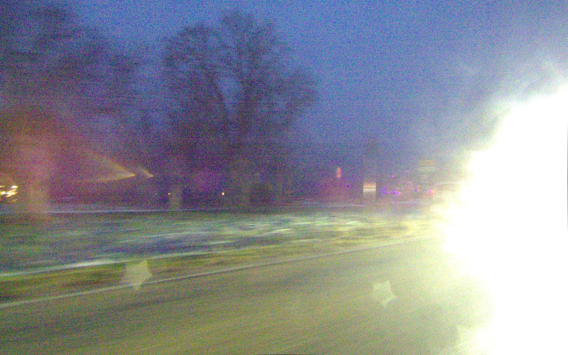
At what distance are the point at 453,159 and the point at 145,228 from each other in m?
13.6

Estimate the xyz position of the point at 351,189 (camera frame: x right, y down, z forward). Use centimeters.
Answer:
(797, 110, 3534)

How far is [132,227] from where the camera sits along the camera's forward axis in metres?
8.59

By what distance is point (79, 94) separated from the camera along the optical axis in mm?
12310

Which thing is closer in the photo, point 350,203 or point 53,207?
point 53,207

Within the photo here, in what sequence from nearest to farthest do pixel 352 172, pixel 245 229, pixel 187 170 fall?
pixel 245 229
pixel 187 170
pixel 352 172

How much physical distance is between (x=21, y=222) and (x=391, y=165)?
1556cm

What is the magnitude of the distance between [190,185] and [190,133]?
1436 centimetres

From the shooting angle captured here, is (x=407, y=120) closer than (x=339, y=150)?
Yes

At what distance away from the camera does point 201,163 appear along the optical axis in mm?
25079

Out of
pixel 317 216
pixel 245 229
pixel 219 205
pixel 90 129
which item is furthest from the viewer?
pixel 219 205

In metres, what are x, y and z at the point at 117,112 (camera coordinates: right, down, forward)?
(-8.36, -3.20, 14.40)

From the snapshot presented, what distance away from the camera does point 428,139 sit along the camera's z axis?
1479 centimetres

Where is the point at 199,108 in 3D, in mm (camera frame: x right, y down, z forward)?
(-3457, -2753, 11655)

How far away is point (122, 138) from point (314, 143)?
57.8 feet

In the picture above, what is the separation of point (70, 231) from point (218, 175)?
16.8 meters

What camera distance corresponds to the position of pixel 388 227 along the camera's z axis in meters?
8.34

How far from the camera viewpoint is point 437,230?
8.45m

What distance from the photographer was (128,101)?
11464 mm

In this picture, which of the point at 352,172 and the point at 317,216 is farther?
the point at 352,172

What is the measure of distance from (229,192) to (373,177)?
16696 mm

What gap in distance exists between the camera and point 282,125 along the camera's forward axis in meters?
18.4

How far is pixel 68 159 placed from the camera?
2482 cm
